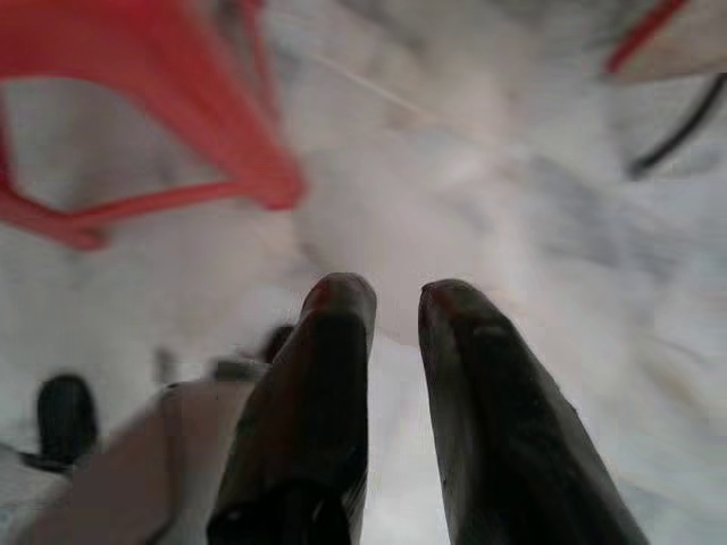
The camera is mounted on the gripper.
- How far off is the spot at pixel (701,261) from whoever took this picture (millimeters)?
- 706 mm
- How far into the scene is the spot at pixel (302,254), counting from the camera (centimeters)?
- 61.0 cm
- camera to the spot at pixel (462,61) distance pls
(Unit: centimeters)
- 73.1 cm
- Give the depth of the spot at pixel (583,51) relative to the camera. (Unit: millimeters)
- 771 mm
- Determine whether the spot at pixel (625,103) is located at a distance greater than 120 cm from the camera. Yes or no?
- No
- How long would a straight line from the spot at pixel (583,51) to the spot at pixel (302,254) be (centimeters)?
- 60.1 cm
